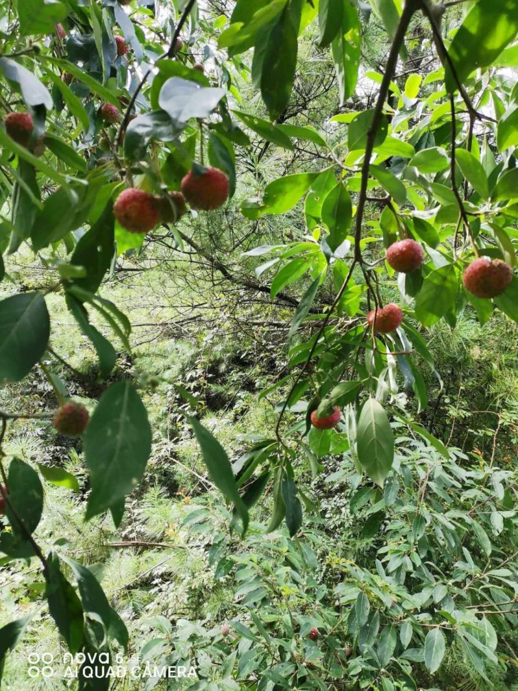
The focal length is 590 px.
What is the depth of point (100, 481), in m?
0.297
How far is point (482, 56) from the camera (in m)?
0.433
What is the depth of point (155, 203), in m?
0.385
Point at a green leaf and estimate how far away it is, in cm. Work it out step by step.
Pixel: (116, 446)
Endpoints: (105, 509), (127, 381)
Span in pixels = √((127 - 105)² + (509 - 381)²) = 130 px
Real span ≈ 6.8 cm
Distance from the camera = focal length · real span / span in pixels = 590 · 6.8 / 130 = 30.9 cm
